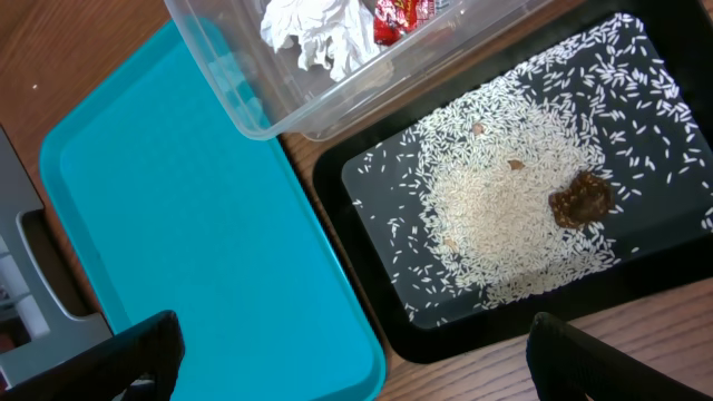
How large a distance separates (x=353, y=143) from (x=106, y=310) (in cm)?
36.0

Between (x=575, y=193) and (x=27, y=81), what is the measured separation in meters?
0.618

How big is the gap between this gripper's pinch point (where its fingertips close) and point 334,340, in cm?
27.0

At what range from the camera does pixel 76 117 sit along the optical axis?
41.0 cm

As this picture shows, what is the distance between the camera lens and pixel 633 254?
260 mm

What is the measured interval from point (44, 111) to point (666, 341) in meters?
0.675

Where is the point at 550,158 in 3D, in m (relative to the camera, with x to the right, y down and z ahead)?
(0.149, -0.031, 0.271)

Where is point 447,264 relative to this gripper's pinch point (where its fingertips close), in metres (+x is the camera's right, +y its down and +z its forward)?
(0.079, 0.020, 0.209)

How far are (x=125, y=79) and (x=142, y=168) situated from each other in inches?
3.80

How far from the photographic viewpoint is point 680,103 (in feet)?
0.797

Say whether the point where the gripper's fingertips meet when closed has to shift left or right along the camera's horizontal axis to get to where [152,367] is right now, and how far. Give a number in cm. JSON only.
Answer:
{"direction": "left", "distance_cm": 4.5}

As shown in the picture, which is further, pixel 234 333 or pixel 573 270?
pixel 234 333

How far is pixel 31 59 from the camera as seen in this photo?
1.447ft

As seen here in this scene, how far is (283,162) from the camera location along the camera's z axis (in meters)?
0.334

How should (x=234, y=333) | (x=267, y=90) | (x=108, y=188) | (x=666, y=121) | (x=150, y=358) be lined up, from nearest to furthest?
(x=150, y=358) < (x=666, y=121) < (x=267, y=90) < (x=234, y=333) < (x=108, y=188)

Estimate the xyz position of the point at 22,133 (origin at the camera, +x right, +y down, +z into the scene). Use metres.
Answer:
(-0.426, -0.085, 0.461)

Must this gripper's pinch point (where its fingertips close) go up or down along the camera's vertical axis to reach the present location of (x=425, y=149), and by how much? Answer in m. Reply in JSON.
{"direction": "up", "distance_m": 0.076}

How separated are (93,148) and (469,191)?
16.66 inches

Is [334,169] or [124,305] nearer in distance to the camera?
[334,169]

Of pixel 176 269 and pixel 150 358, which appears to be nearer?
pixel 150 358

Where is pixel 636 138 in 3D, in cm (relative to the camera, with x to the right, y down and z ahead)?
(20.0, -4.3, 25.3)

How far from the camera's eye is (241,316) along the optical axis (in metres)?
0.377

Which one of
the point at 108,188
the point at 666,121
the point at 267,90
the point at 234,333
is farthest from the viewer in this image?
the point at 108,188

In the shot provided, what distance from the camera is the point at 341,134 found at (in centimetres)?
32.3

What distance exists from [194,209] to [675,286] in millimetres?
420

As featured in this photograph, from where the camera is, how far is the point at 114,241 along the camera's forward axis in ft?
1.394

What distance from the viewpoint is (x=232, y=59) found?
294 millimetres
